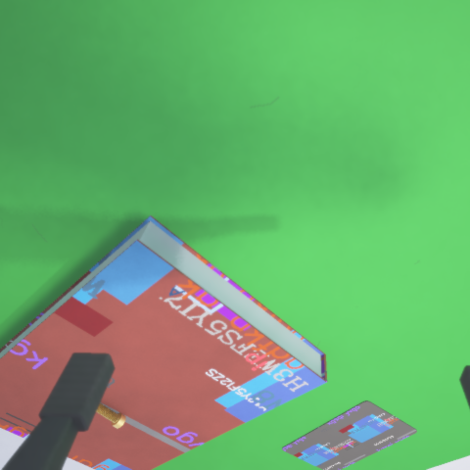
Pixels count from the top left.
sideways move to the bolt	107 mm left
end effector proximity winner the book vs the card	the book
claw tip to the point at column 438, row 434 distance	230 mm
